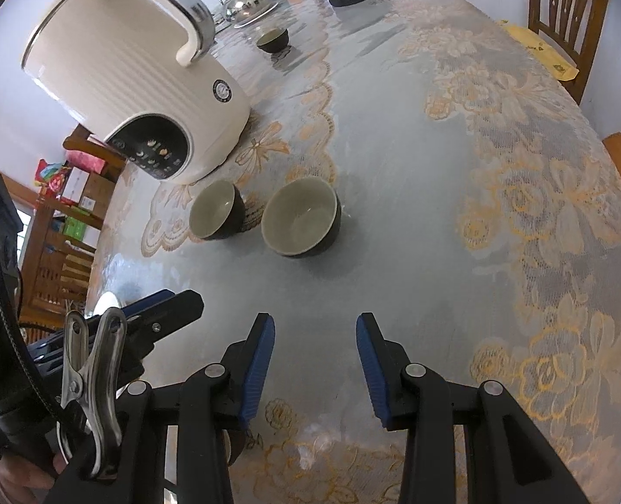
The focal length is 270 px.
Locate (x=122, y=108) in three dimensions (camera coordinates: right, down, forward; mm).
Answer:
(-180, -137, 179)

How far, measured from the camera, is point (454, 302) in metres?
0.146

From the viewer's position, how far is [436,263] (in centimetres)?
15.9

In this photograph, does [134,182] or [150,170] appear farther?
[134,182]

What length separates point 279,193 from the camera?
0.640 feet

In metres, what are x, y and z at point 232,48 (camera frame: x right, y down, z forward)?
(-0.193, -0.493, 0.487)

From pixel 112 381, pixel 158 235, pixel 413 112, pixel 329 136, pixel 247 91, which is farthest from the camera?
pixel 247 91

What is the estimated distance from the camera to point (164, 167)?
0.837 feet

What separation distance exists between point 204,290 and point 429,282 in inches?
7.85

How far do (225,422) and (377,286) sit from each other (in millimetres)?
134

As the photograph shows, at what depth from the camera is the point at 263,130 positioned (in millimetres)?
287

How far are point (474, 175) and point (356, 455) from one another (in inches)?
8.45

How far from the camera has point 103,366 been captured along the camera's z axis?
0.062 m

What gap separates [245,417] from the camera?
63 millimetres

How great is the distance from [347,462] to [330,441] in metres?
0.020

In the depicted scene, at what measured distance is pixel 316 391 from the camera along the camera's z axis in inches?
6.54

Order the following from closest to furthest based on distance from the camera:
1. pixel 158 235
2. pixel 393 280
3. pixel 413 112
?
pixel 393 280
pixel 413 112
pixel 158 235

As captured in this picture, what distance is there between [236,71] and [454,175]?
1.456 feet

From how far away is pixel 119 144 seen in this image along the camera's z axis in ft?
0.696

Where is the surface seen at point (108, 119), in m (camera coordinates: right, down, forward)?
(-0.204, -0.132, 0.184)

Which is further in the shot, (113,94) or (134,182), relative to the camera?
(134,182)

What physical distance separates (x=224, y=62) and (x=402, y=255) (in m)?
0.577

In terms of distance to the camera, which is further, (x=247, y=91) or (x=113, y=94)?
(x=247, y=91)
